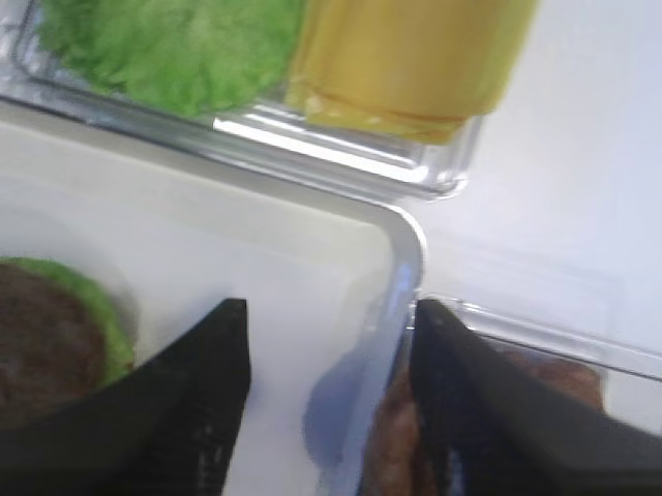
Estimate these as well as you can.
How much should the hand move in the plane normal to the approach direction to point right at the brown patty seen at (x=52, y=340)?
left by 0.128 m; down by 0.064 m

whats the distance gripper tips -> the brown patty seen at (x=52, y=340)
0.171 m

